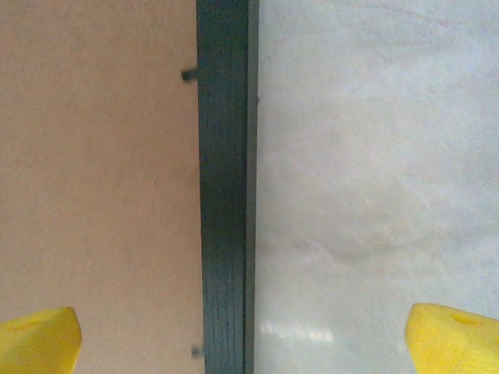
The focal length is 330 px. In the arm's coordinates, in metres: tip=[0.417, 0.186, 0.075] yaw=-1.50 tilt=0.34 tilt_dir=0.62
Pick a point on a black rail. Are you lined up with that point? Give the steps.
Black rail: at (223, 208)
Spot straight below the gripper: (263, 253)
Gap right in the image ≈ -0.015 m
Gap up in the image ≈ 0.025 m
Image right, in the arm's axes = (cos(yaw), sin(yaw)) = (cos(-1.50), sin(-1.50)) = (0.071, -0.997)
Image up, in the arm's axes = (-sin(yaw), cos(yaw)) = (0.997, 0.071)
Move = gap right × image right + gap up × image up = -0.015 × (0.071, -0.997) + 0.025 × (0.997, 0.071) = (0.024, 0.017) m
New position = tip + move = (0.417, 0.186) + (0.024, 0.017) = (0.441, 0.203) m
Distance to move = √(0.024² + 0.017²) = 0.029 m
Lined up (within 0.02 m)? 0.029 ≥ 0.02, so no
